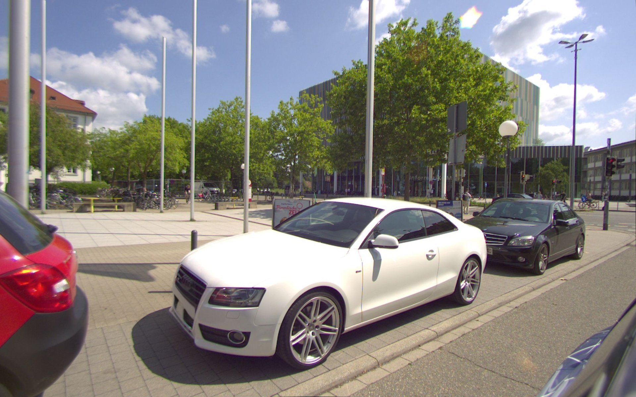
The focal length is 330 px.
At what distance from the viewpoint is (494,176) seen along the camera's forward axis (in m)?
65.8

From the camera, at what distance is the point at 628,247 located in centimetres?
1003

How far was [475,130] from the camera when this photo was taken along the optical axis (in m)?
17.1

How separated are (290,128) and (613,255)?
25.4m

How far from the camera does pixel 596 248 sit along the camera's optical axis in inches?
371

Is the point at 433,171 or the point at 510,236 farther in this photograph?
the point at 433,171

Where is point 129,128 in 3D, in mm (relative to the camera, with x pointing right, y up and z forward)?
(-13106, 4516, 23370)

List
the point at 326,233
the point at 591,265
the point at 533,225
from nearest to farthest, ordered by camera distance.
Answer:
the point at 326,233 → the point at 533,225 → the point at 591,265

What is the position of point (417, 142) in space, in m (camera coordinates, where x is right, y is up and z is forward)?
(5.28, 2.58, 16.79)

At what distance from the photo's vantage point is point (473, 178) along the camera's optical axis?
6682 centimetres

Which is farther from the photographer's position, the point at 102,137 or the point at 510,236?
the point at 102,137

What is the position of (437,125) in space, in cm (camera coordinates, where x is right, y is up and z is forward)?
(623, 337, 1665)

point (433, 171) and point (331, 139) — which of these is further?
point (433, 171)

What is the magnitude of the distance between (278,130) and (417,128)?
1513 centimetres

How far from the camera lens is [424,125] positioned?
1832 centimetres

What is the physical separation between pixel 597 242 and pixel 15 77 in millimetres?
14514

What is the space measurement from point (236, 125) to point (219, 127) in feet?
8.43

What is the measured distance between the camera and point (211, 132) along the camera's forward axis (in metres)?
43.3

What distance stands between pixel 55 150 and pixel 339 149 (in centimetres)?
1634

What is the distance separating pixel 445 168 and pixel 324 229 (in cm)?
5797

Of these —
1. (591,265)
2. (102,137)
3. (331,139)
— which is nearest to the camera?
(591,265)

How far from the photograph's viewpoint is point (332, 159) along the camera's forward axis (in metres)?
19.7

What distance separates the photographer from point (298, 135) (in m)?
28.6
